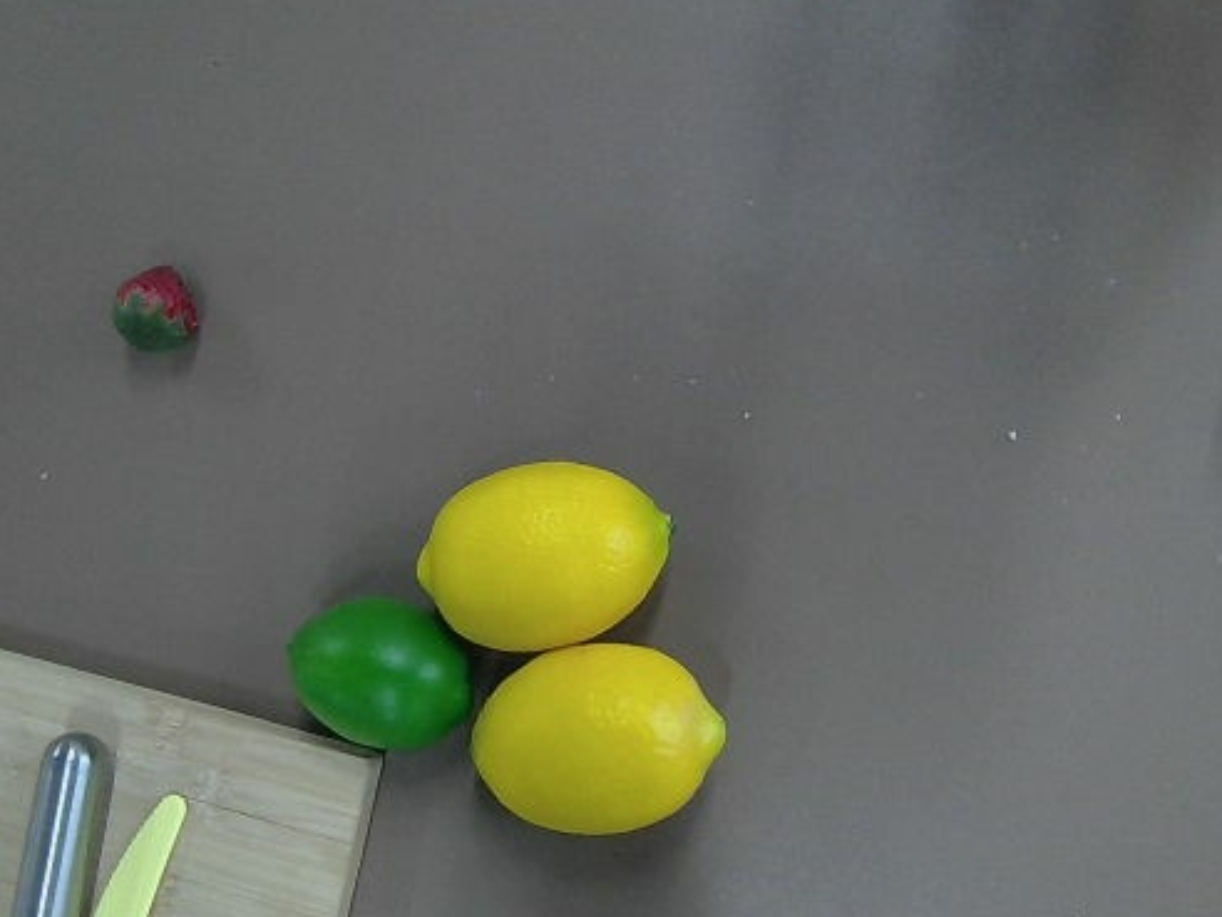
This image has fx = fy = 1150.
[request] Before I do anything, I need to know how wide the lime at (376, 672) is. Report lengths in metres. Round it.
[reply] ~0.06 m
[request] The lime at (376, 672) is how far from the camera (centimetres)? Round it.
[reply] ~41 cm
